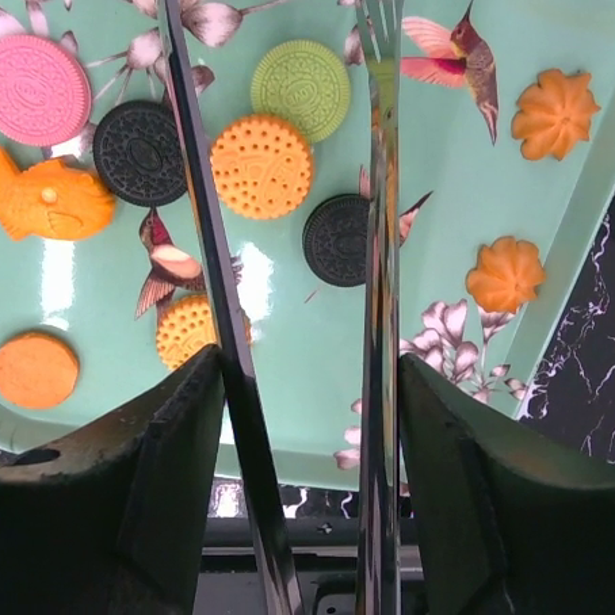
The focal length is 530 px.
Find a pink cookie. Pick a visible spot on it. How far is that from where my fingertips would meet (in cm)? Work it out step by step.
Where the fingertips would meet: pixel (309, 364), depth ~ 14.9 cm
Pink cookie: pixel (31, 87), depth ~ 22.2 cm
Ahead = object depth - fingertip depth = 22.2 - 14.9 = 7.3 cm
Right of the fingertips ~ -11.8 cm
Down from the fingertips ~ -10.7 cm
Total distance = sqrt(ahead**2 + right**2 + down**2) = sqrt(7.3**2 + (-11.8)**2 + (-10.7)**2) = 17.5 cm
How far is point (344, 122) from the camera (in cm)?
24.8
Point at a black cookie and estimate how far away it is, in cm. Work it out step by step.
Location: (137, 144)
Edge pixels: (127, 103), (148, 205)
Apparent size = sqrt((148 - 127)**2 + (205 - 103)**2) = 104 px
Real size ~ 4.4 cm
Depth = focal length * real size / apparent size = 530 * 4.4 / 104 = 22.4 cm
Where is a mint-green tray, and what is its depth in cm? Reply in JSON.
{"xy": [610, 22], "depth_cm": 24.7}
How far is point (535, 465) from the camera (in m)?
0.073
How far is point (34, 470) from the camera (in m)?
0.068
